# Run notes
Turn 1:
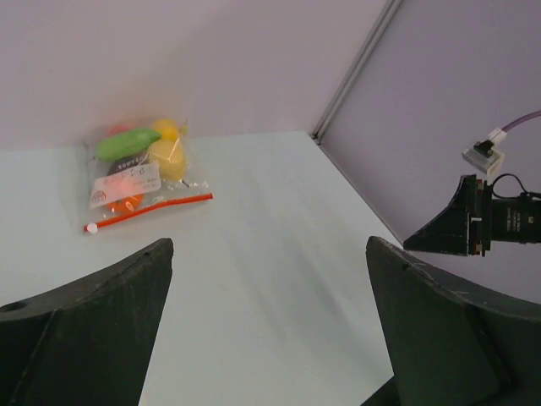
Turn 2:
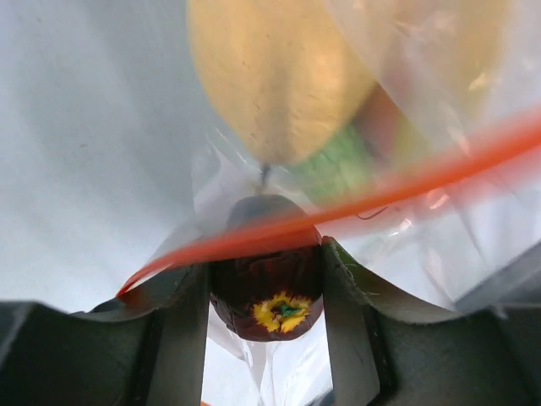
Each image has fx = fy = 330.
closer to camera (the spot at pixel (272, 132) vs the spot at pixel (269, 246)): The spot at pixel (269, 246).
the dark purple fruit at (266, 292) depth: 4.7 inches.
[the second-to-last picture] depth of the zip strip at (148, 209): 24.6 inches.
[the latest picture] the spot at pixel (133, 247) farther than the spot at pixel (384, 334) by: 5.1 inches.
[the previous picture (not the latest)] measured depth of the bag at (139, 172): 24.1 inches.
